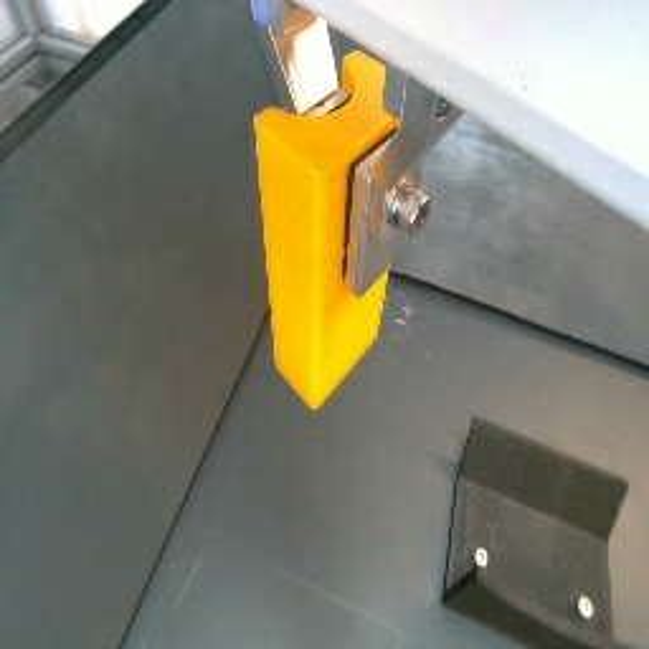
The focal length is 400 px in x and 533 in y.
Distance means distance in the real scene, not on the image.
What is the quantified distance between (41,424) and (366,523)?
239 millimetres

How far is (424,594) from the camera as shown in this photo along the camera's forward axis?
0.978ft

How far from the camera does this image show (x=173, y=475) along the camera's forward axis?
0.312 m

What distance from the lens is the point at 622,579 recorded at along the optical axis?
12.08 inches

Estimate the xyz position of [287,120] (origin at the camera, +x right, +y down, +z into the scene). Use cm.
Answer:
(-0.9, -4.9, 12.5)

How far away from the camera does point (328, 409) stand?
0.365 meters

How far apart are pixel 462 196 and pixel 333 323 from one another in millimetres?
301

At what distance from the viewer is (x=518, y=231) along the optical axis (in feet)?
1.306

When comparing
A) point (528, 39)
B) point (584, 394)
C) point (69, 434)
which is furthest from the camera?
point (584, 394)

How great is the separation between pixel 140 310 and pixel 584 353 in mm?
421

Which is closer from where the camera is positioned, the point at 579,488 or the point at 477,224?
the point at 579,488

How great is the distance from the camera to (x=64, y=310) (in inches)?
10.61

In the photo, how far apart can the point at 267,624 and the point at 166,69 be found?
1.157ft

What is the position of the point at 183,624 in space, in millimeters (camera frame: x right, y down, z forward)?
(-96, 162, 285)

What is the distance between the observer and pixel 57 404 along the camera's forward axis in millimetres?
260

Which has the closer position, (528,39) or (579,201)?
(528,39)

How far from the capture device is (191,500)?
324 mm

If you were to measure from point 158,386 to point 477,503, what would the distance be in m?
0.267

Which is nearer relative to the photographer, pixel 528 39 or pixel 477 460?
pixel 528 39

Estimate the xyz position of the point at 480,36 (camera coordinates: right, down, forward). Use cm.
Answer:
(2.8, -3.7, 6.8)

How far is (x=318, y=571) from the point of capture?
0.995 ft

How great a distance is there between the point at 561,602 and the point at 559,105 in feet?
1.067

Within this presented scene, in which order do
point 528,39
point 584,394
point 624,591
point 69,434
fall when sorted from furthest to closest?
point 584,394 > point 624,591 > point 69,434 > point 528,39
